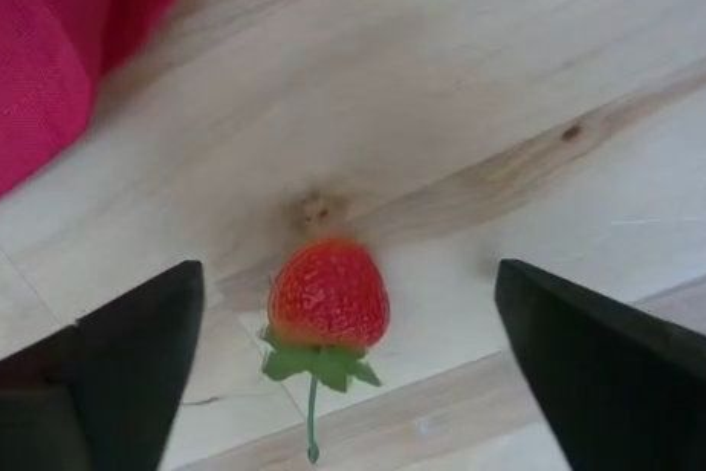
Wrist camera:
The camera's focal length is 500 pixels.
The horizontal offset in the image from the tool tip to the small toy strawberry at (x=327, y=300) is 0.6 centimeters left.
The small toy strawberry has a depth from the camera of 10.1 centimeters.
